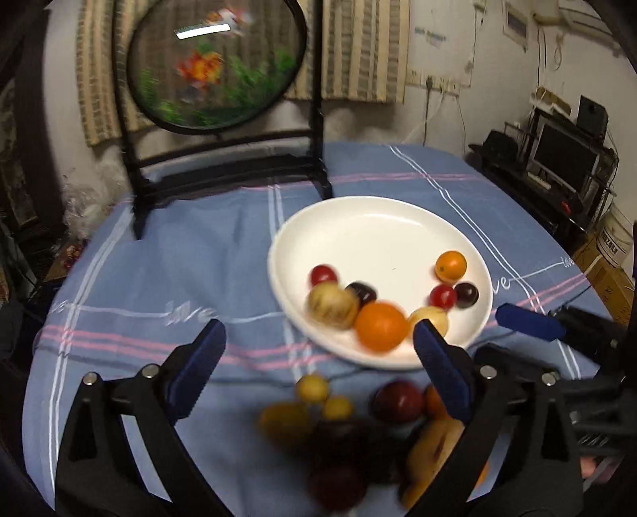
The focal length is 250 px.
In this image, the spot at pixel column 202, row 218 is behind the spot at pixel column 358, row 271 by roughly 74mm.
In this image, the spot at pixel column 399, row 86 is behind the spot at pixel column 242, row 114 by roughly 438mm.
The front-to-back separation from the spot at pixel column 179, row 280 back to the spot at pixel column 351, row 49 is 416mm.
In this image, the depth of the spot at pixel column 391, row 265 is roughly 287mm.
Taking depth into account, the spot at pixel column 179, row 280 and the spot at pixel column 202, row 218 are 129mm apart.
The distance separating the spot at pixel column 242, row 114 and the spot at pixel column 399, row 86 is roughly 767mm.
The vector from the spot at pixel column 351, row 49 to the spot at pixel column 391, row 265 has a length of 866mm.
